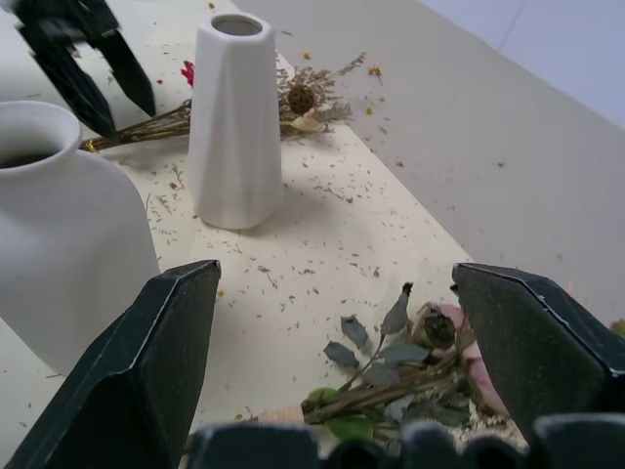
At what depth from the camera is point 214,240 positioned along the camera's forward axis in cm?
30.0

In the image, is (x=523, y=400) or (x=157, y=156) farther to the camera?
(x=157, y=156)

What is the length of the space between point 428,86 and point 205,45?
0.421 meters

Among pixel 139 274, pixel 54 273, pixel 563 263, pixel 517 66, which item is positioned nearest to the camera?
pixel 54 273

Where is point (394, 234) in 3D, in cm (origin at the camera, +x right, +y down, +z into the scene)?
(7.6, 0.1, 34.0)

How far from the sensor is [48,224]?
0.142m

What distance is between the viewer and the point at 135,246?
177mm

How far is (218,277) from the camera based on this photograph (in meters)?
0.108

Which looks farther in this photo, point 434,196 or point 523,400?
point 434,196

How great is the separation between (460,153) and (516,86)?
0.276 m

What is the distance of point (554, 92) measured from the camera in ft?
1.972

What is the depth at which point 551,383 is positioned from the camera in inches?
2.66

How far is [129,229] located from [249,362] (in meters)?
0.117

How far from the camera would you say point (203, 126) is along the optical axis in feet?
0.824

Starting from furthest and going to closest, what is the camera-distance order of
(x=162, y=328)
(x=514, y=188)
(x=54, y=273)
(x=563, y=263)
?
(x=514, y=188) → (x=563, y=263) → (x=54, y=273) → (x=162, y=328)

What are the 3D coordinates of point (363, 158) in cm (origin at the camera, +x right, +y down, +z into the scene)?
(5.9, -8.0, 40.9)

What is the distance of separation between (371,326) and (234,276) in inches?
4.15

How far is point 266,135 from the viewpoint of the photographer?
26.0cm

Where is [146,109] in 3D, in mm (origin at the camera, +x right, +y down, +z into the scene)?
(-152, -117, 361)

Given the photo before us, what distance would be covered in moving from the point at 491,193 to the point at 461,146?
83mm

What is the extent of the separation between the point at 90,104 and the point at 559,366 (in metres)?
0.331

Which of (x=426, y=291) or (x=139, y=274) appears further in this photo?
(x=426, y=291)

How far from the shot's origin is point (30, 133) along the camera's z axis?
0.156m
